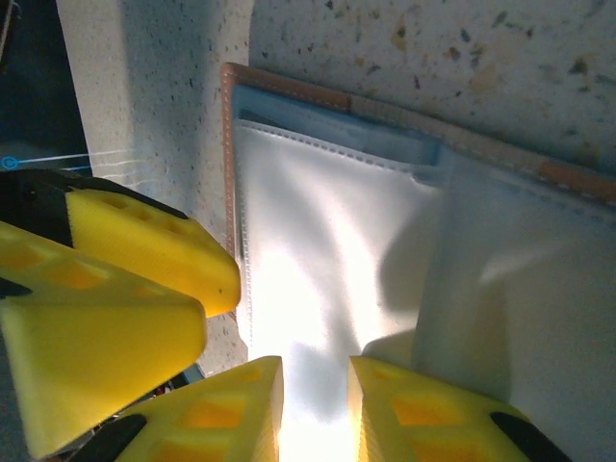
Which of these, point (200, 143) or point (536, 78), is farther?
point (200, 143)

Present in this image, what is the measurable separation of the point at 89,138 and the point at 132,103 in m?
0.255

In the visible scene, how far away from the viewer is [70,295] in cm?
7.5

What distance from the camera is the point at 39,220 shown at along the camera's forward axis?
0.406ft

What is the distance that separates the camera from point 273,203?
109mm

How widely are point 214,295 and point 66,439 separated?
2.08 inches

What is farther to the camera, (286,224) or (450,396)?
(286,224)

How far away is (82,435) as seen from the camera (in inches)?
3.12

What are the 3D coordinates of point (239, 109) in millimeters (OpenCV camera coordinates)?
(-22, -39, 116)

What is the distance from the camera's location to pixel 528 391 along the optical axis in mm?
66

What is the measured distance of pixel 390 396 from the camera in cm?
6.9

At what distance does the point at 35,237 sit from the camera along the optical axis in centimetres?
8.9

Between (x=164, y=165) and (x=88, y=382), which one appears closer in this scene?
(x=88, y=382)

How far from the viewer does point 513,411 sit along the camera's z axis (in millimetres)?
64

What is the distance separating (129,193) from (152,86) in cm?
9.6

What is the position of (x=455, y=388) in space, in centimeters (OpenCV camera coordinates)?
(2.8, 2.9, 7.1)

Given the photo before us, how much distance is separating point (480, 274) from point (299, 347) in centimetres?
7.0
